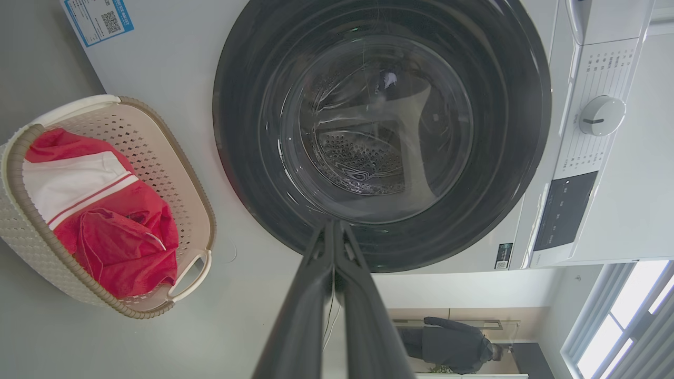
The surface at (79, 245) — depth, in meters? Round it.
The camera is 0.31 m from the surface at (79, 245).
